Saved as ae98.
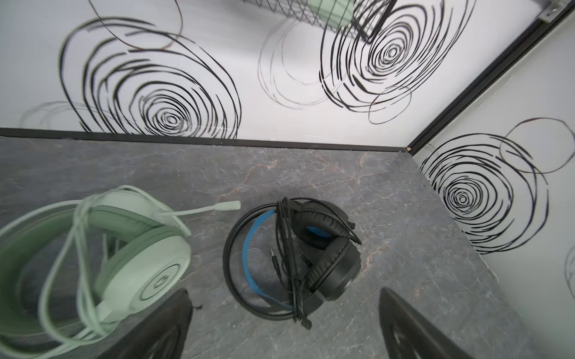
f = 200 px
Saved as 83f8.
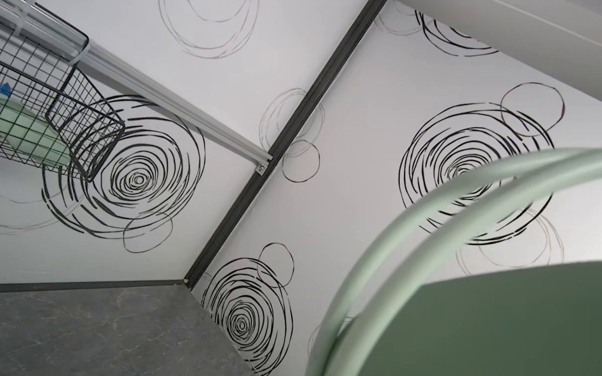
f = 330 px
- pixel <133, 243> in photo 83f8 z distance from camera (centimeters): 80
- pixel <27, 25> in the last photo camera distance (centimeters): 45
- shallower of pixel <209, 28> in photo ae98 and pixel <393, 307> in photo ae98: pixel <393, 307> in photo ae98
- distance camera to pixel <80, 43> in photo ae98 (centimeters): 32
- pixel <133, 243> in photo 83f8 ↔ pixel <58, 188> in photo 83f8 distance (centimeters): 22
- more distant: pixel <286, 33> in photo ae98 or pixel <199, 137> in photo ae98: pixel <199, 137> in photo ae98
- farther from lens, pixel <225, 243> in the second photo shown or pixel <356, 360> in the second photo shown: pixel <225, 243> in the second photo shown
